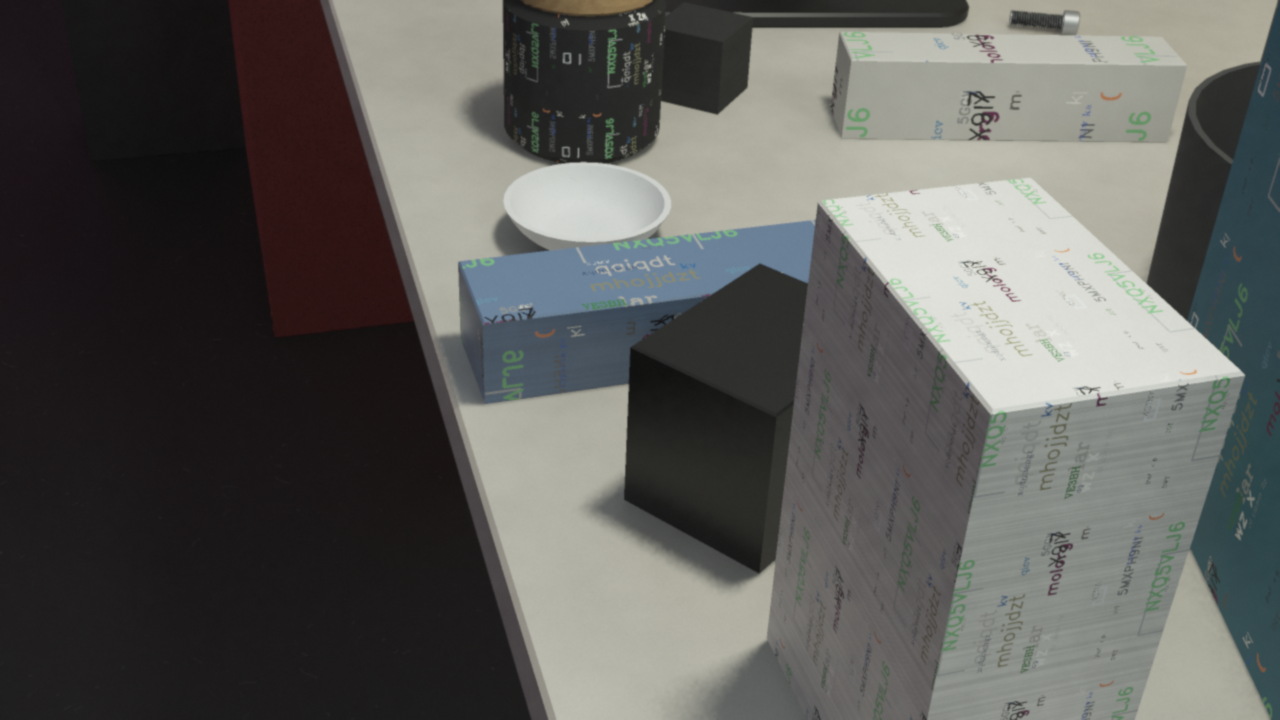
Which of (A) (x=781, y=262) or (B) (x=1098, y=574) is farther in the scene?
(A) (x=781, y=262)

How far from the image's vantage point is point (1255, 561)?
0.485m

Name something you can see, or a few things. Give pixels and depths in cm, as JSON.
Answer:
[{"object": "bolt", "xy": [1048, 20], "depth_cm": 94.4}]

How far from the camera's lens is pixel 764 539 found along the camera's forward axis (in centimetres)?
51.1

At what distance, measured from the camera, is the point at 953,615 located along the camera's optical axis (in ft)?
1.174

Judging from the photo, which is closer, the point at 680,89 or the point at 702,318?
the point at 702,318

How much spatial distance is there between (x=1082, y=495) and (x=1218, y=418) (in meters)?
0.036

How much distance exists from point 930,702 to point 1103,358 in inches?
3.82

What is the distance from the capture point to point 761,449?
0.492 metres

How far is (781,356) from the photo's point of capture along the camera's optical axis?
1.670 feet

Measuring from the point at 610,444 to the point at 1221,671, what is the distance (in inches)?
9.06

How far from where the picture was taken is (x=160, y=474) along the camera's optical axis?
1977 mm

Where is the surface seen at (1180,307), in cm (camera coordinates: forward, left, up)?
(63.2, -22.8, 2.2)

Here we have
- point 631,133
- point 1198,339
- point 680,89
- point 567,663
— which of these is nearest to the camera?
point 1198,339

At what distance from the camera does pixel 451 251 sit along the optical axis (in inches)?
27.38

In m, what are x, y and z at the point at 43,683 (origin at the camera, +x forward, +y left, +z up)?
(1.666, 0.662, -0.359)

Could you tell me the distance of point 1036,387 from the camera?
332 millimetres

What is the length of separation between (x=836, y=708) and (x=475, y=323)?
22.7 centimetres
